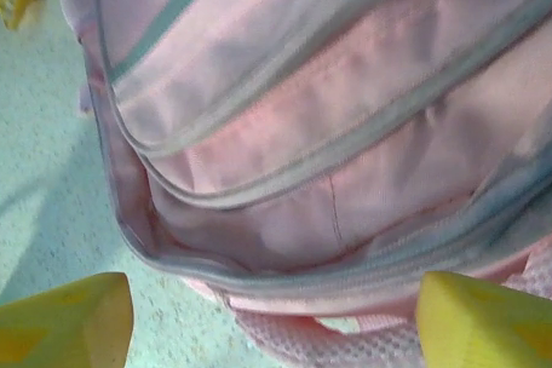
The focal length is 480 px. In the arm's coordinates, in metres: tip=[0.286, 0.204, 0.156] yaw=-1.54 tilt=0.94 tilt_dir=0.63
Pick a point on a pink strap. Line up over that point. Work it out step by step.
Pink strap: at (384, 355)
Spot straight below the gripper: (406, 280)
Offset right in the image ≈ -0.015 m
Offset up in the image ≈ -0.025 m
Image right, in the arm's axes = (cos(yaw), sin(yaw)) = (cos(-1.54), sin(-1.54)) = (0.031, -1.000)
Image up, in the arm's axes = (-sin(yaw), cos(yaw)) = (1.000, 0.031)
Move = offset right × image right + offset up × image up = -0.015 × (0.031, -1.000) + (-0.025) × (1.000, 0.031) = (-0.025, 0.014) m
Goal = tip + move = (0.286, 0.204) + (-0.025, 0.014) = (0.261, 0.218) m
Distance to move = √((-0.025)² + 0.014²) = 0.029 m
Lined up before the move (within 0.02 m)? 0.029 ≥ 0.02, so no
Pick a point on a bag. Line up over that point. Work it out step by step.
Bag: at (366, 79)
Spot straight below the gripper: (406, 280)
Offset right in the image ≈ -0.006 m
Offset up in the image ≈ 0.064 m
Image right, in the arm's axes = (cos(yaw), sin(yaw)) = (cos(-1.54), sin(-1.54)) = (0.031, -1.000)
Image up, in the arm's axes = (-sin(yaw), cos(yaw)) = (1.000, 0.031)
Move = offset right × image right + offset up × image up = -0.006 × (0.031, -1.000) + 0.064 × (1.000, 0.031) = (0.064, 0.008) m
Goal = tip + move = (0.286, 0.204) + (0.064, 0.008) = (0.350, 0.212) m
Distance to move = √(0.064² + 0.008²) = 0.064 m
Lined up before the move (within 0.02 m)? 0.064 ≥ 0.02, so no
